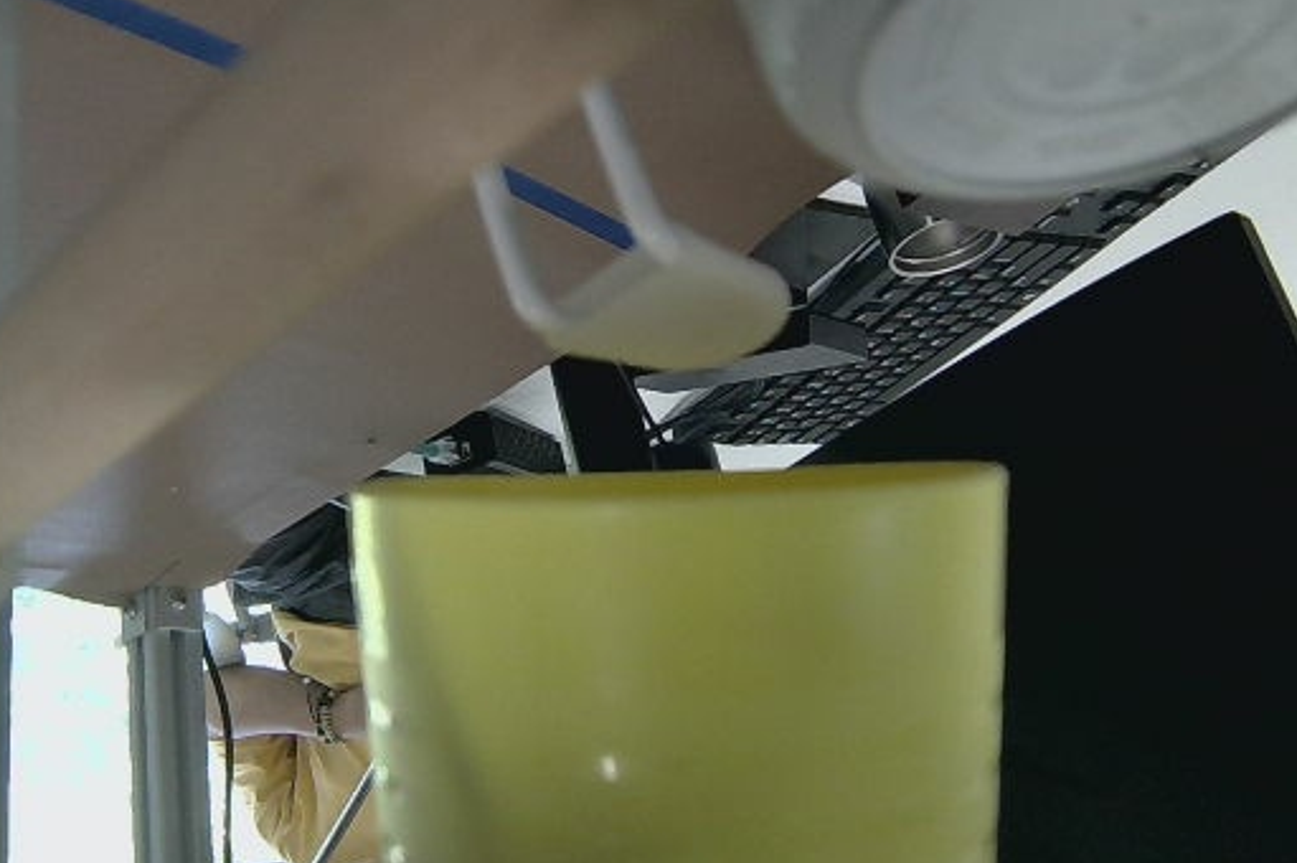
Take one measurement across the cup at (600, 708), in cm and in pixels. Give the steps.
Real size ≈ 6.4 cm
Endpoints: (371, 708), (998, 708)
Size in the image = 998 − 371 = 627 px
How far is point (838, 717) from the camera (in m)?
0.10
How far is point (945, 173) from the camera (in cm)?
10.5
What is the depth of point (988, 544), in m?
0.12
